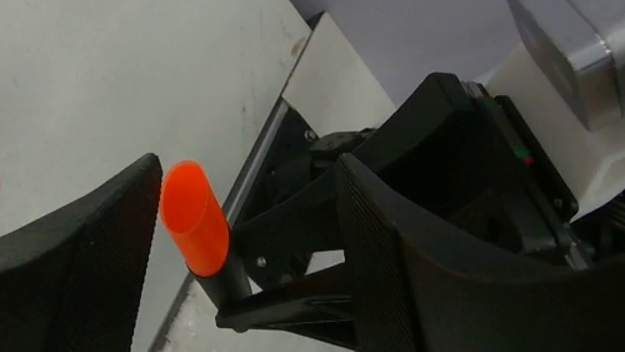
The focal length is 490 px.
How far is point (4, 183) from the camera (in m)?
0.323
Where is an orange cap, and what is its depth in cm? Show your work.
Pixel: (193, 218)
Edges: (168, 231), (221, 207)
Size in pixels = sqrt((221 - 168)^2 + (231 - 207)^2) = 58 px
Physical size: about 2.0 cm
Depth = focal length * physical size / size in pixels = 490 * 2.0 / 58 = 16.9 cm
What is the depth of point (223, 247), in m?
0.172
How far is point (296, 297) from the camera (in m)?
0.179
